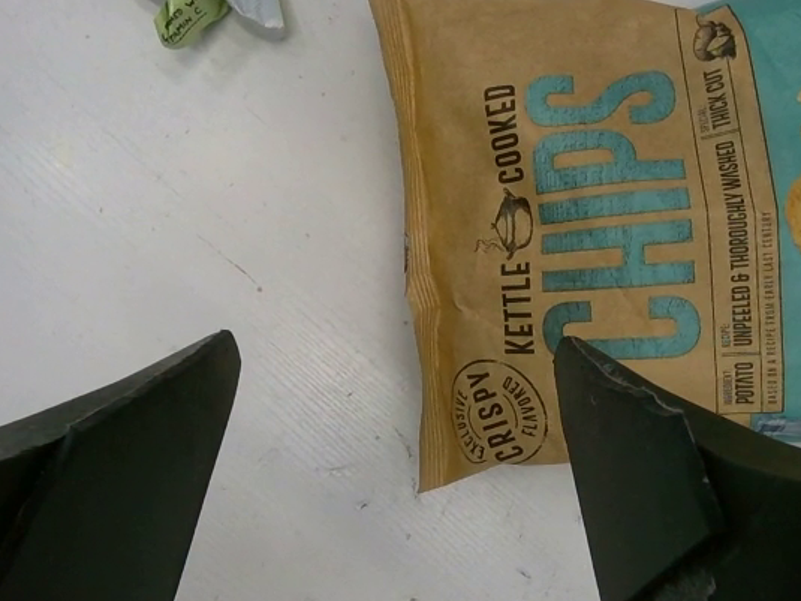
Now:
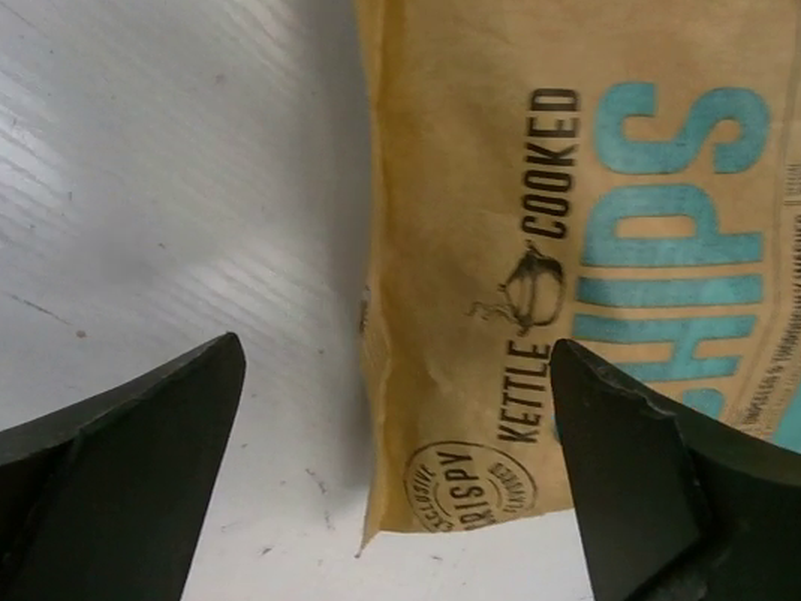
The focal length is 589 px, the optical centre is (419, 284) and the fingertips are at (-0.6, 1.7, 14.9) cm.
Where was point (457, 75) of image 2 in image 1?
[447, 94]
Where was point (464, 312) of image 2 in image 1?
[473, 250]
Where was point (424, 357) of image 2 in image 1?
[452, 292]
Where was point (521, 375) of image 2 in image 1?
[513, 290]
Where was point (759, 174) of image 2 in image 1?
[674, 121]
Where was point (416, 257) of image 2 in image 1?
[445, 220]
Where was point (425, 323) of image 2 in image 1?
[451, 265]
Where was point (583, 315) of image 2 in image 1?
[547, 234]
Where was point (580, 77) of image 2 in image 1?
[513, 77]
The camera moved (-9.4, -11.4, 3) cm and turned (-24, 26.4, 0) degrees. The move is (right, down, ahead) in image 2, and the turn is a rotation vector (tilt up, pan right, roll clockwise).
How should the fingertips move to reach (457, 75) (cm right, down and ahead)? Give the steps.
Match in image 1: (447, 94)
Lens distortion: small
Corrected for the turn = (447, 94) rotated by (24, -26.4, 0) degrees = (120, -293)
Shift in y = -293 - 75 = -368 px
Pixels from centre = -293 - 284 = -577 px
Depth = (focal length · move down - pixels from centre · move ahead) / shift = (589 · (-11.4) - (-577) · 3) / (-368) = (-6714.6 - (-1731)) / (-368) = -4983.6 / (-368) = 13.5 cm
Right of the camera = (x - centre x) · depth / focal length = (457 - 419) · 13.5 / 589 = 0.9 cm
Down from the camera = (y - centre y) · depth / focal length = (75 - 284) · 13.5 / 589 = -4.8 cm
Offset = (right, down, depth) - fingertips = (0.9, -4.8, 13.5) - (-0.6, 1.7, 14.9) = (1.5, -6.5, -1.4) cm
Would closing now pinch that exact spot? no
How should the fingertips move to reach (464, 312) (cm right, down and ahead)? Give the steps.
Match in image 1: (473, 250)
Lens distortion: small
Corrected for the turn = (473, 250) rotated by (24, -26.4, 0) degrees = (175, -38)
Shift in y = -38 - 312 = -350 px
Pixels from centre = -38 - 284 = -322 px
Depth = (focal length · move down - pixels from centre · move ahead) / shift = (589 · (-11.4) - (-322) · 3) / (-350) = (-6714.6 - (-966)) / (-350) = -5748.6 / (-350) = 16.4 cm
Right of the camera = (x - centre x) · depth / focal length = (464 - 419) · 16.4 / 589 = 1.3 cm
Down from the camera = (y - centre y) · depth / focal length = (312 - 284) · 16.4 / 589 = 0.8 cm
Offset = (right, down, depth) - fingertips = (1.3, 0.8, 16.4) - (-0.6, 1.7, 14.9) = (1.9, -0.9, 1.5) cm
Would closing now pinch that exact spot? no
